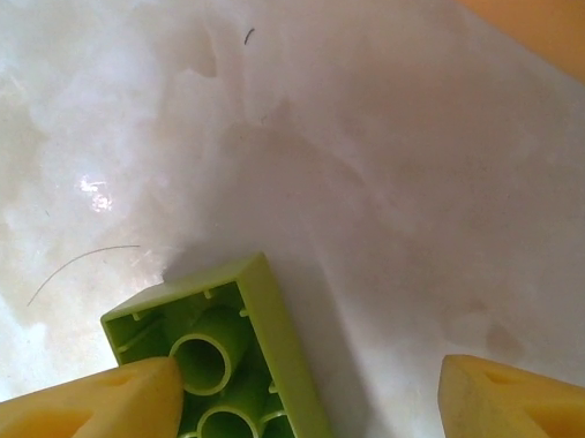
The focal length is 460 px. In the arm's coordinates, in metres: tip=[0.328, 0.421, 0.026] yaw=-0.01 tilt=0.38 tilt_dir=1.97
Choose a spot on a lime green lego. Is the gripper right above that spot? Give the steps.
Lime green lego: at (253, 423)
Spot straight below the gripper: (314, 361)
Gap right in the image ≈ -0.011 m
Gap up in the image ≈ -0.007 m
Image right, in the arm's axes = (cos(yaw), sin(yaw)) = (cos(-0.01), sin(-0.01)) = (1.000, -0.010)
Image up, in the arm's axes = (-sin(yaw), cos(yaw)) = (0.010, 1.000)
Move = gap right × image right + gap up × image up = -0.011 × (1.000, -0.010) + (-0.007) × (0.010, 1.000) = (-0.011, -0.007) m
Goal = tip + move = (0.328, 0.421) + (-0.011, -0.007) = (0.317, 0.414) m
Distance to move = √((-0.011)² + (-0.007)²) = 0.013 m
Lined up (within 0.02 m)? 0.013 < 0.02, so yes
